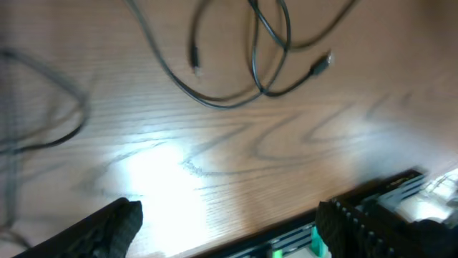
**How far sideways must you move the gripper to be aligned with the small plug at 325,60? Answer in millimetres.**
133 millimetres to the right

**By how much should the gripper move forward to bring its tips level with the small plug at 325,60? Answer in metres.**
0.265 metres

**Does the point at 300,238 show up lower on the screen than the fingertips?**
yes

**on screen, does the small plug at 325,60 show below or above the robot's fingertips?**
above

